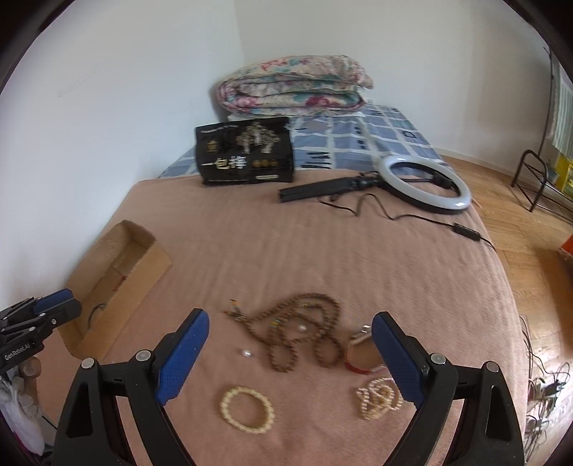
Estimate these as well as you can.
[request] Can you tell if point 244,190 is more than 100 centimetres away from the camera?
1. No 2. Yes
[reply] 1
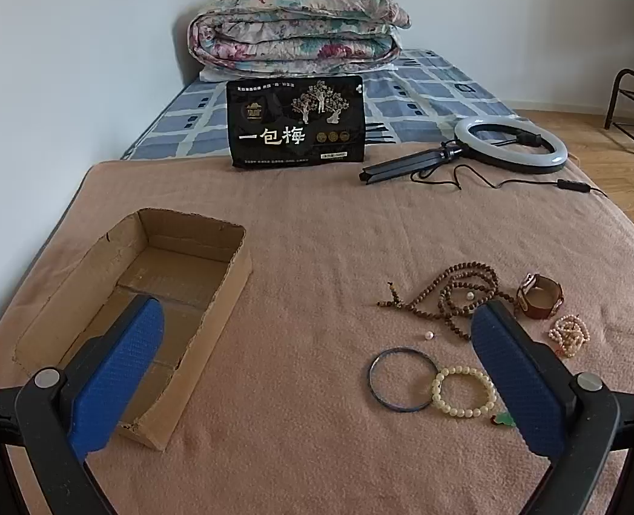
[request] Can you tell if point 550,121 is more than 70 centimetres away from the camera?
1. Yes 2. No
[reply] 1
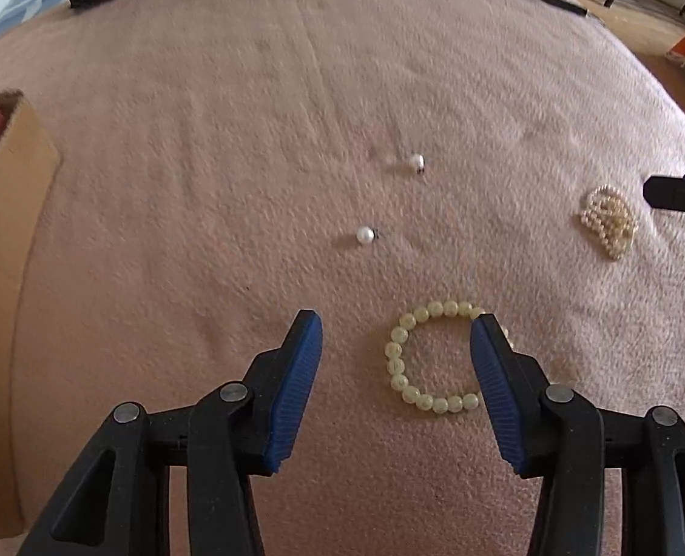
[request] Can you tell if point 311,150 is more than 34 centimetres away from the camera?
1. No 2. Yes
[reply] 1
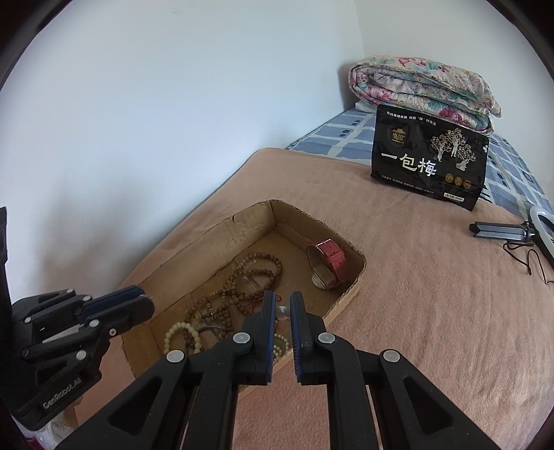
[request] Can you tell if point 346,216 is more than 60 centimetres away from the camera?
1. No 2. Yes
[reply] 1
